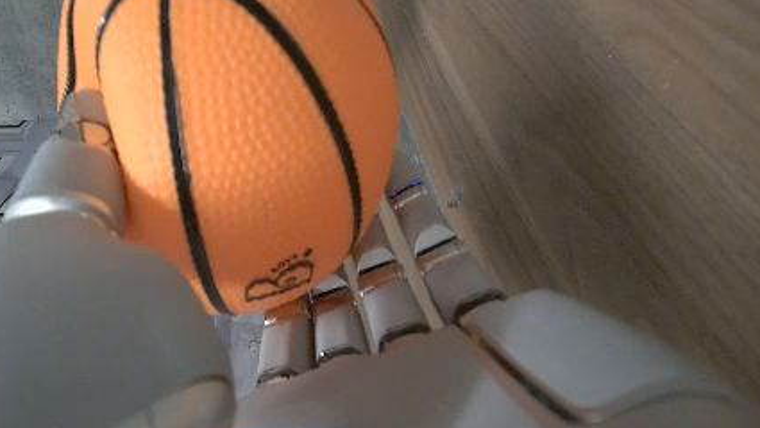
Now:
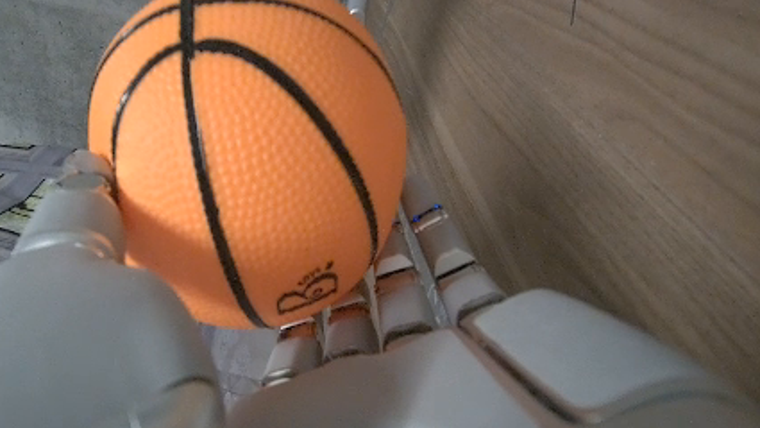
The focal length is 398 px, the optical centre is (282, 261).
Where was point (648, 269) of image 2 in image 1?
[658, 201]
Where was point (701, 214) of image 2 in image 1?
[716, 141]
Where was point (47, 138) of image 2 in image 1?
[35, 110]
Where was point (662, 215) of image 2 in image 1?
[674, 144]
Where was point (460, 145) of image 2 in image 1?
[461, 70]
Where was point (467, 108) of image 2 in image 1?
[467, 26]
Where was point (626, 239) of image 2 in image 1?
[637, 170]
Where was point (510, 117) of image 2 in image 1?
[513, 36]
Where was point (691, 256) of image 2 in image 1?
[703, 188]
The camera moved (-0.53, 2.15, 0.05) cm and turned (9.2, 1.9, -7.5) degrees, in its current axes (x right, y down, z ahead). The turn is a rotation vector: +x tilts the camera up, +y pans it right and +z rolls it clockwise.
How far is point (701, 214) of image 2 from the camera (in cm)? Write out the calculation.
In image 1: (716, 141)
Lens distortion: small, but non-square pixels can throw off triangulation
Depth: about 15.5 cm
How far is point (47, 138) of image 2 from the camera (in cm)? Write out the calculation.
In image 1: (35, 110)
Lens distortion: small, but non-square pixels can throw off triangulation
Depth: about 93.9 cm
